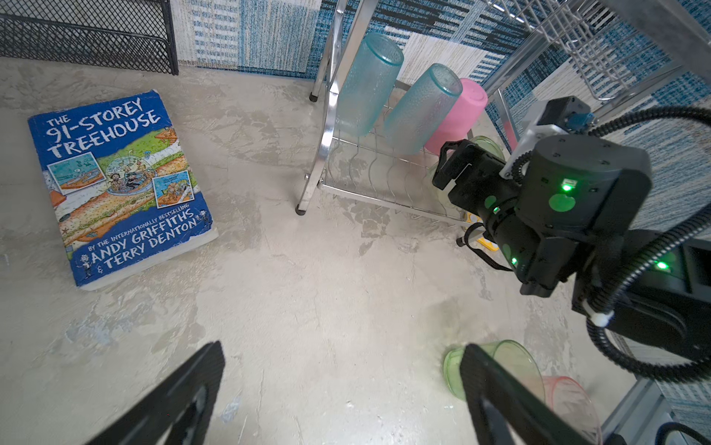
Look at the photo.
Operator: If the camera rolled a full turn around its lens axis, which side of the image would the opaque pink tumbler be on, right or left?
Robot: right
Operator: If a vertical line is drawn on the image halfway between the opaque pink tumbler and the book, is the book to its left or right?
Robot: left
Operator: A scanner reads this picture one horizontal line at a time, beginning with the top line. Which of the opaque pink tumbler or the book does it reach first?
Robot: the opaque pink tumbler
